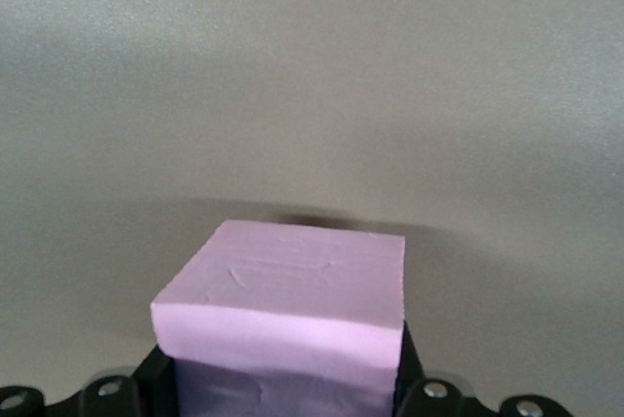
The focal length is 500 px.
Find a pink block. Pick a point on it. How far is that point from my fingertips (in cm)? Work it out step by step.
Where the fingertips would meet: at (290, 356), depth: about 16.4 cm
Pink block: at (279, 322), depth: about 11.7 cm
Ahead = object depth - fingertip depth = 11.7 - 16.4 = -4.7 cm
Right of the fingertips: about 0.0 cm
Down from the fingertips: about -2.6 cm
Distance = sqrt(ahead^2 + right^2 + down^2) = sqrt((-4.7)^2 + 0.0^2 + (-2.6)^2) = 5.4 cm
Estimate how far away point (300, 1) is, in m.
0.194
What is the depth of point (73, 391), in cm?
23.1
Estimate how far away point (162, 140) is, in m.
0.207
